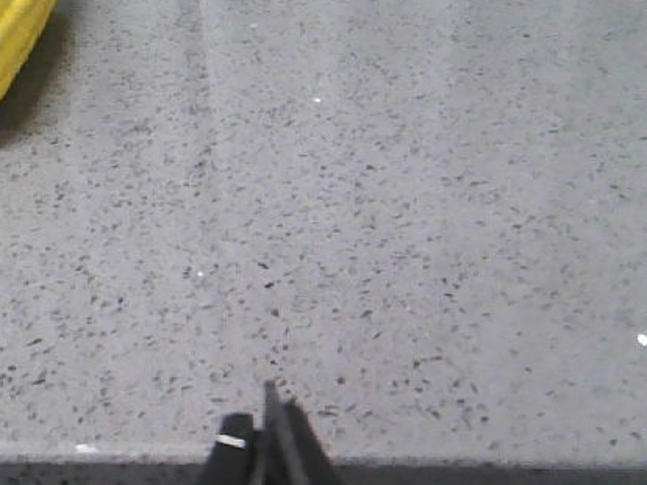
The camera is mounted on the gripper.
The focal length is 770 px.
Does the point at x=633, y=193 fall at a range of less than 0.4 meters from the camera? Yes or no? Yes.
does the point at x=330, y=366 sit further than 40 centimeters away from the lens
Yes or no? No.
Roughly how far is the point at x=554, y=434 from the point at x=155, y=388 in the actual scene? 8.9 centimeters.
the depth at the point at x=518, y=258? 21.7 centimeters.
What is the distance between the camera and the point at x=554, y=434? 16.9 centimeters.
